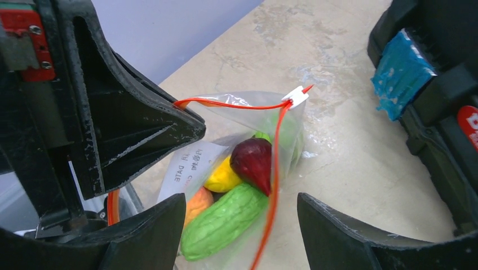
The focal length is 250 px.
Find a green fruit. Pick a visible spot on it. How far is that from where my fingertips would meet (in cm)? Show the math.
Where the fingertips would meet: pixel (239, 198), depth ≈ 14.6 cm
Green fruit: pixel (221, 223), depth ≈ 24.4 cm
Ahead = object depth − fingertip depth = 24.4 − 14.6 = 9.8 cm
Right of the fingertips ≈ -1.9 cm
Down from the fingertips ≈ 5.0 cm
Straight-line distance = √(ahead² + right² + down²) = √(9.8² + (-1.9)² + 5.0²) = 11.2 cm
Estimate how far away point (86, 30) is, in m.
0.078
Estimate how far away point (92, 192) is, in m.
0.124
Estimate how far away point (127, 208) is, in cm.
40.1
